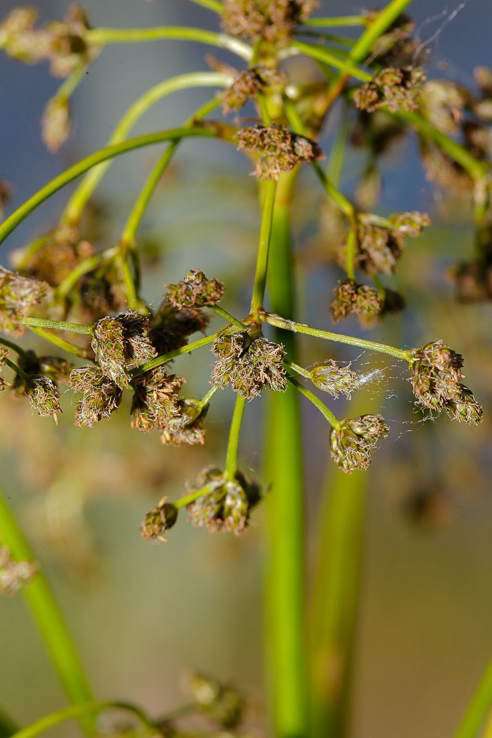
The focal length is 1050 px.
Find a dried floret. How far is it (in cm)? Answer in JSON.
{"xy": [276, 149], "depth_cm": 12.0}
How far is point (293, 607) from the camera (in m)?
0.14
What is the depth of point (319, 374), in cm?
11.3
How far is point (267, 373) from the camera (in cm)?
11.0
